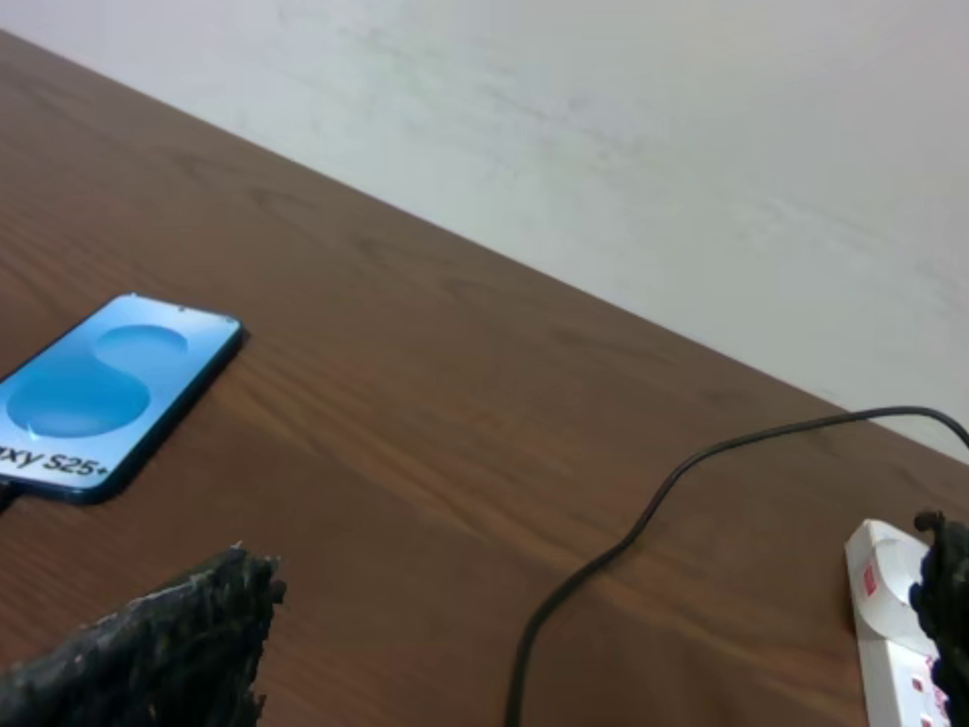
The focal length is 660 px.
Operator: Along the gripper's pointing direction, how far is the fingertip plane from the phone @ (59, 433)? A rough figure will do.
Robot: 18 centimetres.
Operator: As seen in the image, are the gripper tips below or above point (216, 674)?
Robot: Above.
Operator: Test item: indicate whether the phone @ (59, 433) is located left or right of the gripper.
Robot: Left.
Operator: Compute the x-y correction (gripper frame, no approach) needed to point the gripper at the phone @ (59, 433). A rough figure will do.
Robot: 23 centimetres left, 8 centimetres down.
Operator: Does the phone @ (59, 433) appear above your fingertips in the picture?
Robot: Yes.
